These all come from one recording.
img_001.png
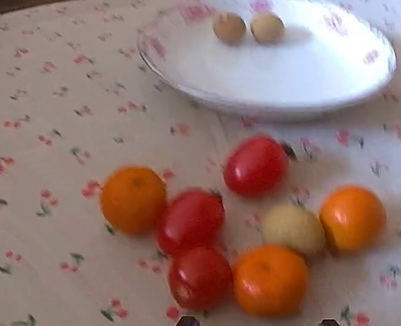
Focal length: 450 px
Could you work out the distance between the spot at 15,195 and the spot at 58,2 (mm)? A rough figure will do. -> About 282 mm.
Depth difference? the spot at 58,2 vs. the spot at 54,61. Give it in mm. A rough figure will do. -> About 91 mm.
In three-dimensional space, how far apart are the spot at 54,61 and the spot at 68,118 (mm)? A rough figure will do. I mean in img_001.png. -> About 89 mm.
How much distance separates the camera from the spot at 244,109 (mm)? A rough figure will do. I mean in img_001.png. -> About 260 mm.
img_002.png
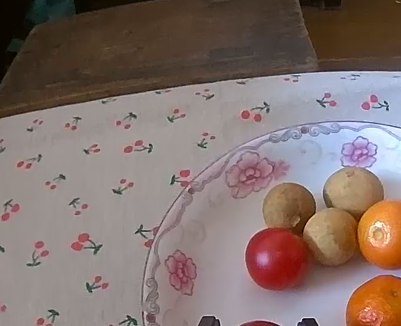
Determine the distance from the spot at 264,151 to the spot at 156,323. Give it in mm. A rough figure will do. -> About 106 mm.
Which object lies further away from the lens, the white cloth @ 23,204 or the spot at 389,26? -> The spot at 389,26.
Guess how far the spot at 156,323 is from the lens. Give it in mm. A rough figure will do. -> About 169 mm.
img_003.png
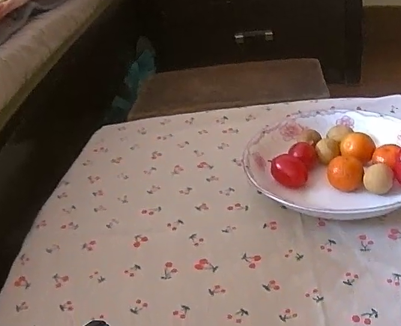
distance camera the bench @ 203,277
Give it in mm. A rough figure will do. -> About 340 mm.
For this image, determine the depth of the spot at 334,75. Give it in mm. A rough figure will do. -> About 1142 mm.
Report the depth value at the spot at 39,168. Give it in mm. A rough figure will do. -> About 537 mm.
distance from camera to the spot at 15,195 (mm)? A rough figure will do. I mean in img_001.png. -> About 245 mm.
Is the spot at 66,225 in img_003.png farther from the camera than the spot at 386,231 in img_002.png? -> Yes.
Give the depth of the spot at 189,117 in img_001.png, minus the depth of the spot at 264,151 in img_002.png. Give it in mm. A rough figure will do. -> 64 mm.
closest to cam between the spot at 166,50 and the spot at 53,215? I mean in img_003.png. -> The spot at 53,215.
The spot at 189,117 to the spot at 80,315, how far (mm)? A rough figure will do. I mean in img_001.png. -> About 150 mm.
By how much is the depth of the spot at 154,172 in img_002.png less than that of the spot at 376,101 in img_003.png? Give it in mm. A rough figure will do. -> 262 mm.
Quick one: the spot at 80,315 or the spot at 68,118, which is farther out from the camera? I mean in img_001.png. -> The spot at 68,118.
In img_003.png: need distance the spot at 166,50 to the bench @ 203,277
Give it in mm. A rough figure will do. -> About 878 mm.
